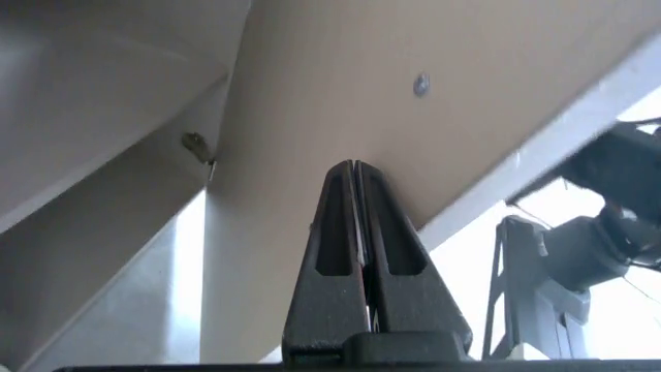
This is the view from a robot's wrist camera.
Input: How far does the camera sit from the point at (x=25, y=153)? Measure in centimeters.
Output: ~28.7cm
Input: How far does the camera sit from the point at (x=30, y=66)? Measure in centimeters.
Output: ~33.5cm
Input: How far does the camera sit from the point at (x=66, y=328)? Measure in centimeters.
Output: ~45.1cm
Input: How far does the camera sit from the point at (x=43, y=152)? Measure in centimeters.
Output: ~29.4cm
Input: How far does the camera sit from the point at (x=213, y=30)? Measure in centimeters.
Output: ~42.8cm
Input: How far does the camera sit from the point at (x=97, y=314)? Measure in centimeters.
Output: ~59.4cm
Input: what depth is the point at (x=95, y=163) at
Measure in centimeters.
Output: ~31.0cm
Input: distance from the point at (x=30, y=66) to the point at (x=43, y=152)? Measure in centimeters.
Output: ~11.0cm
